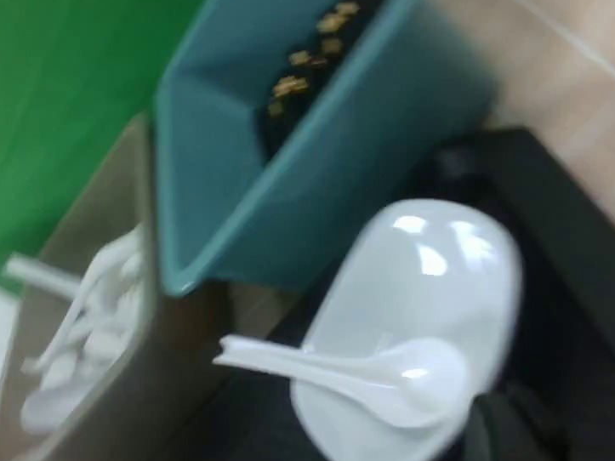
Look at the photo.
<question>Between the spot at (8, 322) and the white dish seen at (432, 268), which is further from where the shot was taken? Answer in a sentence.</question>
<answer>The spot at (8, 322) is the farther one.</answer>
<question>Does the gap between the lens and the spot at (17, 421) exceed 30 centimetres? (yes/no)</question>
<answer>Yes.</answer>
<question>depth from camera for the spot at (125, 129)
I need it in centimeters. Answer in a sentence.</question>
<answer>It's 66.6 centimetres away.</answer>
